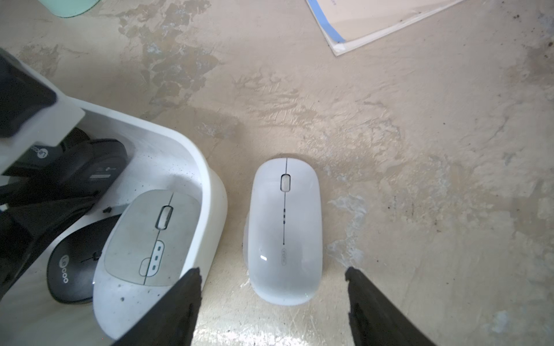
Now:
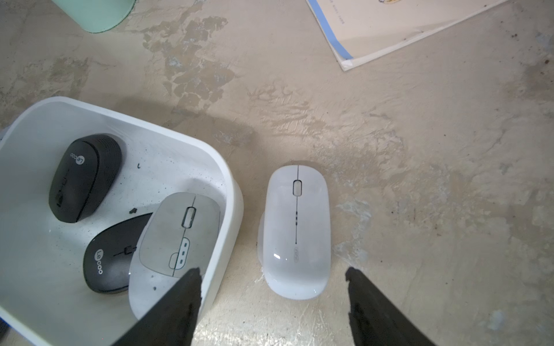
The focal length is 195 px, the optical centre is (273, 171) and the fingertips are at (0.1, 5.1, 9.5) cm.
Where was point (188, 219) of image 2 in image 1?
[162, 220]
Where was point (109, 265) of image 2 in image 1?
[76, 273]
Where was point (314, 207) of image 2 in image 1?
[304, 203]
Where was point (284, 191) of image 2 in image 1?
[271, 186]
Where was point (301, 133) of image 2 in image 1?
[290, 124]
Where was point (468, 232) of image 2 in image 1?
[470, 227]
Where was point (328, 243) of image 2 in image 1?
[320, 243]
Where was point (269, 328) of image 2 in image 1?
[257, 337]
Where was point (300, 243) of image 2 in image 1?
[289, 244]
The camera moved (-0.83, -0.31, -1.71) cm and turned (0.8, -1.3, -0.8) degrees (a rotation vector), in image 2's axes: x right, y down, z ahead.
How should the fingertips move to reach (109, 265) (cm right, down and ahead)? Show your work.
In image 1: (76, 273)
Lens distortion: small
Corrected for the turn = (76, 273) rotated by (-0.8, 1.3, 0.8) degrees = (82, 271)
Shift in x = 82 - 109 = -27 px
Pixels from centre = 82 - 273 = -191 px
Depth = (focal length · move right - pixels from centre · move ahead) / shift = (195 · (-0.83) - (-191) · (-1.71)) / (-27) = (-161.85 - 326.61) / (-27) = -488.46 / (-27) = 18.1 cm
Right of the camera ≈ -15.3 cm
Down from the camera ≈ 8.2 cm
From the fingertips = (right, down, depth) - fingertips = (-15.3, 8.2, 18.1) - (0.1, 5.1, 9.5) = (-15.4, 3.1, 8.6) cm
Between the fingers? no
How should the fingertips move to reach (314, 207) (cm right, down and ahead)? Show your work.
In image 1: (304, 203)
Lens distortion: small
Corrected for the turn = (304, 203) rotated by (-0.8, 1.3, 0.8) degrees = (308, 206)
Shift in x = 308 - 314 = -6 px, too small to triangulate
Estimated depth ≈ 17.0 cm
Right of the camera ≈ 3.6 cm
Down from the camera ≈ 2.9 cm
From the fingertips = (right, down, depth) - fingertips = (3.6, 2.9, 17.0) - (0.1, 5.1, 9.5) = (3.5, -2.2, 7.5) cm
Between the fingers? no
